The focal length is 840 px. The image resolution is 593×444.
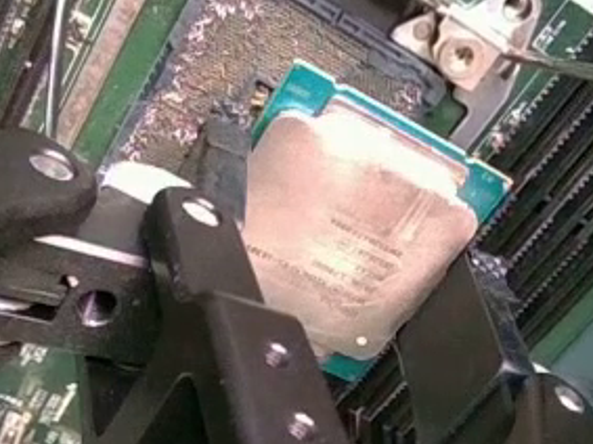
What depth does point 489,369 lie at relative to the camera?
12.6 centimetres

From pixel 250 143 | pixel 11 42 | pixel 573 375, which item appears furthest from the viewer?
pixel 573 375

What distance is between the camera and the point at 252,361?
0.080 metres

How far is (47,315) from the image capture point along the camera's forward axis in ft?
0.332

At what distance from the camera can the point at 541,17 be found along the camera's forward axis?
162 millimetres

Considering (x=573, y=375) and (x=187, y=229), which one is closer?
(x=187, y=229)

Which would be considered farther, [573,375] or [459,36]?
[573,375]

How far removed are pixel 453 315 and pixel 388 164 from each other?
1.10 inches

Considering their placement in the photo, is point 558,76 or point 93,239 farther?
point 558,76

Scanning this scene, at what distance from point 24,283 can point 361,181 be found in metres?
0.061

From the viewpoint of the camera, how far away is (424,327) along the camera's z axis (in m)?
0.149

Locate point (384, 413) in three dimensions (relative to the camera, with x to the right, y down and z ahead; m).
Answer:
(0.022, 0.048, 0.205)

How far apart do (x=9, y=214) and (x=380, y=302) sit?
0.078 meters

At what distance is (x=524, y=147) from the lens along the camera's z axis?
6.70 inches

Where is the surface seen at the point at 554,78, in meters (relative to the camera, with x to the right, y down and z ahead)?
(0.051, -0.028, 0.169)

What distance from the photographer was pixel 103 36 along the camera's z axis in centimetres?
16.3

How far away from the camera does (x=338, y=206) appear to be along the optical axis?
5.56 inches

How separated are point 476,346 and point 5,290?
72 mm

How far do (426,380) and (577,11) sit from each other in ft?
0.252

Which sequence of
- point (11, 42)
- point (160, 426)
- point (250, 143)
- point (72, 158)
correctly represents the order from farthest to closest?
point (11, 42), point (250, 143), point (72, 158), point (160, 426)

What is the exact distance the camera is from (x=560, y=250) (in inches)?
7.26

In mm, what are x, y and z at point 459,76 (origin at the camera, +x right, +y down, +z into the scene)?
(31, -27, 160)
